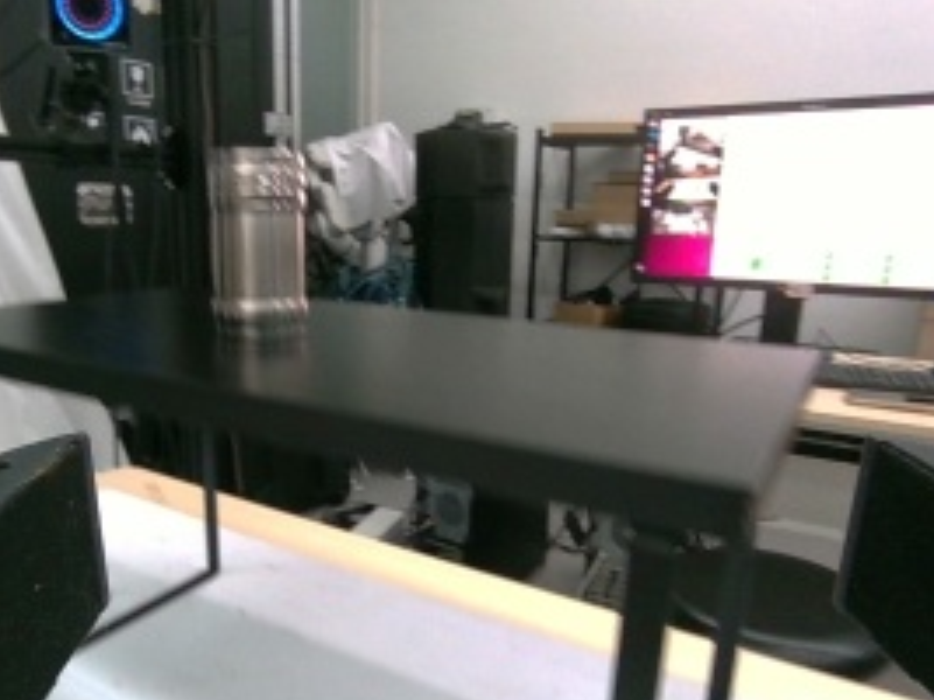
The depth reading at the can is 32.1 centimetres.
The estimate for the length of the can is 6.9 centimetres.
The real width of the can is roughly 3.9 centimetres.
